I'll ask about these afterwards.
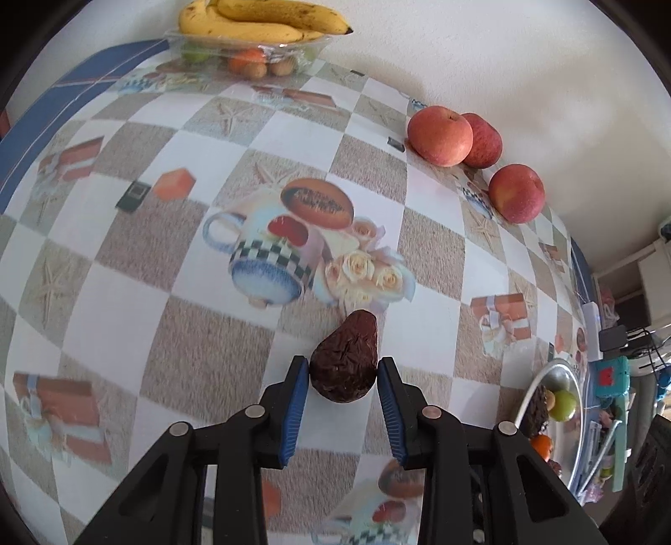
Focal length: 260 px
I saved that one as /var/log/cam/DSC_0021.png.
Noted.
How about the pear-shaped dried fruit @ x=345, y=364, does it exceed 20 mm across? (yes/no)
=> Yes.
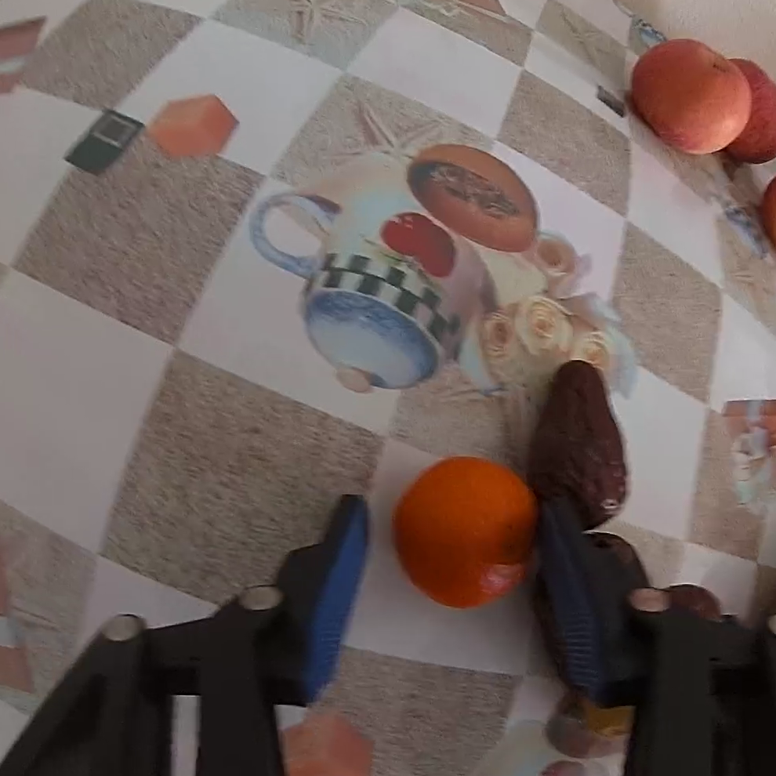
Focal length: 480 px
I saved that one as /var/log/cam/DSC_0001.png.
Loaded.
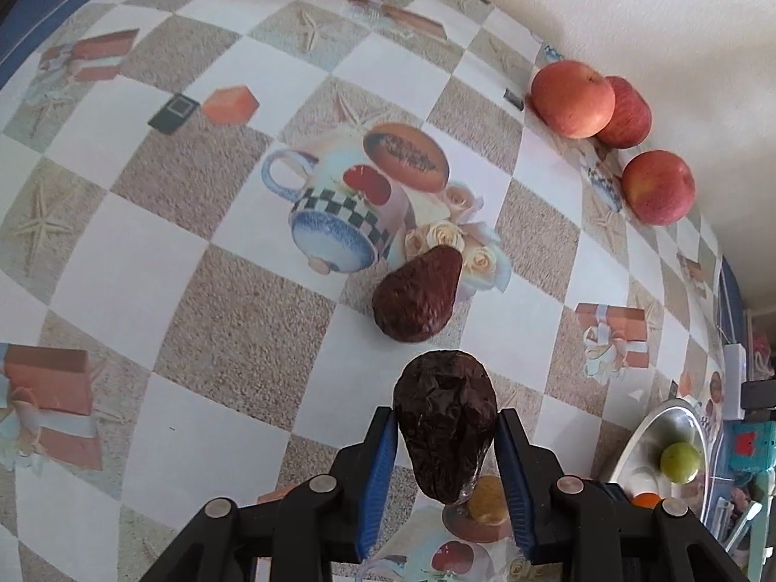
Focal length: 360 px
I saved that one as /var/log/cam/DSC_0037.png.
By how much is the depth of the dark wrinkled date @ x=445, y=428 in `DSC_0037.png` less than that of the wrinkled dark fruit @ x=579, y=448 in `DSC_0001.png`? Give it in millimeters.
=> 23 mm.
